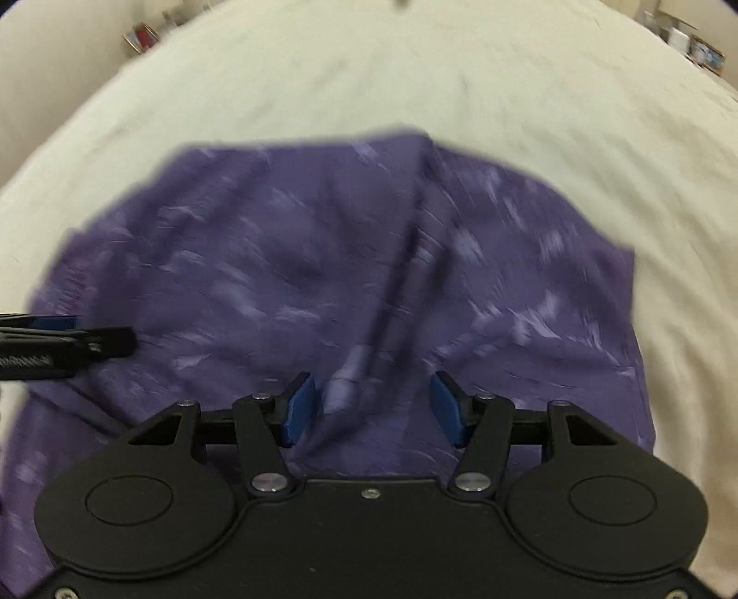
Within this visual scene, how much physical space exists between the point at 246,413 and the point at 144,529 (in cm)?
4.8

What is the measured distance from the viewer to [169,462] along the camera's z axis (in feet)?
0.18

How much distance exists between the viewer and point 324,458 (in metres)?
0.15

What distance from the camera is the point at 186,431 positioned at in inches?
2.84

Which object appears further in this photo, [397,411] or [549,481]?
[397,411]

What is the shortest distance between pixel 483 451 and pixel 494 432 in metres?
0.01

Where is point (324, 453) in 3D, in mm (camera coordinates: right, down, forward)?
(-24, 73, 153)

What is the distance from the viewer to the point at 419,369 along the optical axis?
0.17 meters

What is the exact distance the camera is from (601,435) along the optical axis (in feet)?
0.22

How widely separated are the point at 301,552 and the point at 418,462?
4.62 inches

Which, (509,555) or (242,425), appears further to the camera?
(242,425)

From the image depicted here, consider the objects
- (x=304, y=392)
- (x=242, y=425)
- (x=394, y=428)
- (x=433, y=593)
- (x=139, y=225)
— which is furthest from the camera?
(x=139, y=225)

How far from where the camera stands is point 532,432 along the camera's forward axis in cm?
8.5

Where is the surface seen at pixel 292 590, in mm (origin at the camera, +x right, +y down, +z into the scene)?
(-11, 39, 33)

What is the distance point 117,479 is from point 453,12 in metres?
0.81

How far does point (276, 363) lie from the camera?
0.18 meters

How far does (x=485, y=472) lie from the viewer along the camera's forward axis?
0.06 meters

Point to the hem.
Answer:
(622, 257)
